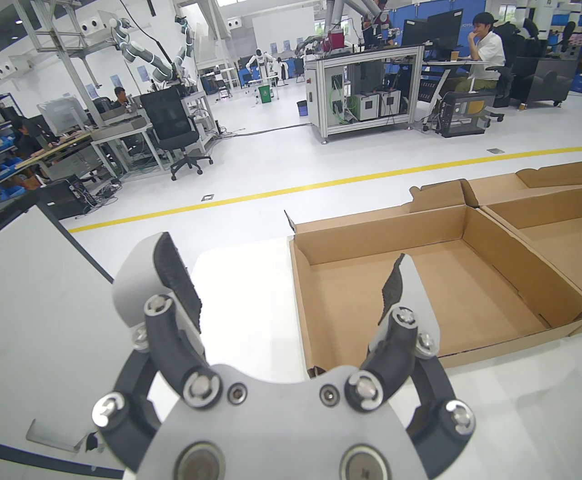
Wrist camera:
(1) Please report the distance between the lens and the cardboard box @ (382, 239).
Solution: The depth of the cardboard box @ (382, 239) is 0.390 metres.
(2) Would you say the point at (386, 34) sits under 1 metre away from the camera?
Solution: no
